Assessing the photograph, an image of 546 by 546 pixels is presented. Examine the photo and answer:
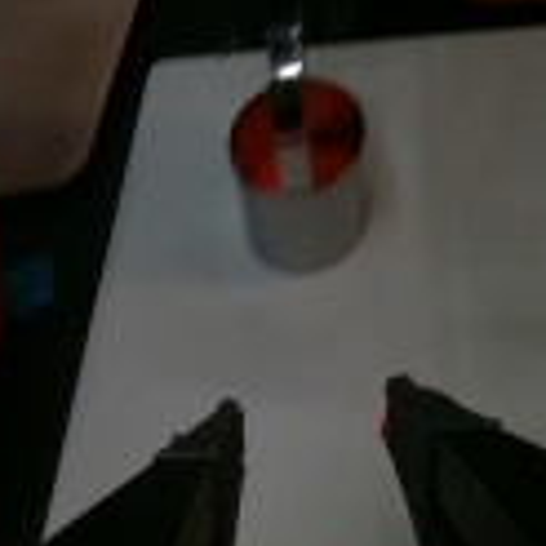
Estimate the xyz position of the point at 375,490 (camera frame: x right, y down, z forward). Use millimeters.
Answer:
(34, 55, 229)

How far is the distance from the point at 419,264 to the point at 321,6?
0.152m

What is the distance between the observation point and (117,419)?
0.260 metres

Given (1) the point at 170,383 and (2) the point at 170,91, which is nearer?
(1) the point at 170,383

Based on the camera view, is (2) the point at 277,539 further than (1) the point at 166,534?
Yes

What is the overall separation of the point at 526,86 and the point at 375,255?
0.103 m

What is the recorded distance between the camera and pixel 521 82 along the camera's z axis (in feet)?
1.050

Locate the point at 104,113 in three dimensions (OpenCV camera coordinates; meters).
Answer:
(-0.086, -0.061, 0.362)

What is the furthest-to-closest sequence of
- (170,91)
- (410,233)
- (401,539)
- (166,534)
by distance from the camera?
1. (170,91)
2. (410,233)
3. (401,539)
4. (166,534)

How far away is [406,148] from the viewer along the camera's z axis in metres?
0.311

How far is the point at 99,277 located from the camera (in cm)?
30.1

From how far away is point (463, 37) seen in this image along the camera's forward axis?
34.3cm

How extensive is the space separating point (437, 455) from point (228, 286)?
0.178 m

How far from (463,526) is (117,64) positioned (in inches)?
12.41

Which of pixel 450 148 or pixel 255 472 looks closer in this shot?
pixel 255 472

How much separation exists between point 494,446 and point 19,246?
26.2cm

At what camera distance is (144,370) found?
27.0cm

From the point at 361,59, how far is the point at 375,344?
134mm

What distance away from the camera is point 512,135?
30.4 cm

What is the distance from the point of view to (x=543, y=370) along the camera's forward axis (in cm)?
24.0

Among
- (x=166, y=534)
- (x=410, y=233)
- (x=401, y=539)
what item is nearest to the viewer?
(x=166, y=534)

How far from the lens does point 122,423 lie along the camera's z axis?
25.9cm

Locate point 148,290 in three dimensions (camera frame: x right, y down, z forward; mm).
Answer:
(-52, 6, 292)
